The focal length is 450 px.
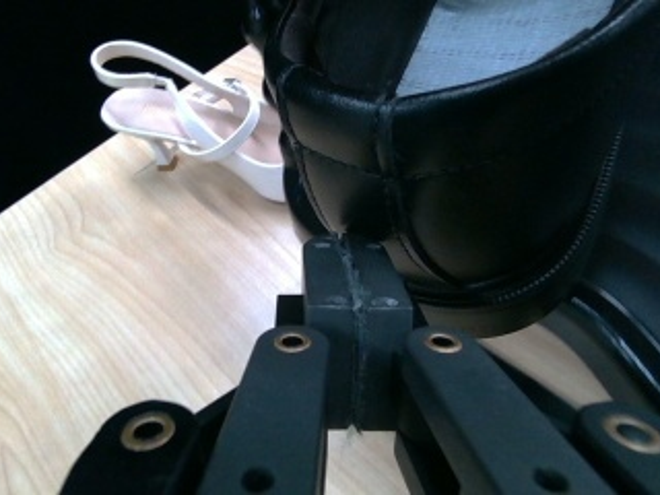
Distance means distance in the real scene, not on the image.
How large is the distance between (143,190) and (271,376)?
0.357m

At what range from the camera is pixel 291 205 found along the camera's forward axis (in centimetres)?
20.4

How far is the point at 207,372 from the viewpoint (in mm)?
273

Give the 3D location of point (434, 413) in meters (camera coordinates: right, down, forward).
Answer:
(0.014, 0.023, 0.062)

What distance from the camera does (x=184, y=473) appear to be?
0.166 ft

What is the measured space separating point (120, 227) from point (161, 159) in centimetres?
6.9

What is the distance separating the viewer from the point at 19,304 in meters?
0.327

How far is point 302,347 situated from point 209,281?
10.03 inches

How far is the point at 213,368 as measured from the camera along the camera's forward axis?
274mm

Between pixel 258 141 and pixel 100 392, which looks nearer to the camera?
pixel 100 392

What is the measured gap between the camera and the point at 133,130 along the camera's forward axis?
0.332 meters

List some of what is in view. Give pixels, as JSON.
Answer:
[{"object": "black shoe", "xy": [446, 133]}]

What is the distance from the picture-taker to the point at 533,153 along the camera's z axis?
89 mm

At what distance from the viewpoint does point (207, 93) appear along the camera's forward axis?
34.2 centimetres

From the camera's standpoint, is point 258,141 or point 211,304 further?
point 258,141

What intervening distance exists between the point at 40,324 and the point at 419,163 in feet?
1.087

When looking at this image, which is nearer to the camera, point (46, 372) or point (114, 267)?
point (46, 372)

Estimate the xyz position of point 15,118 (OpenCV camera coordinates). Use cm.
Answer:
(-46.4, -19.0, 63.0)
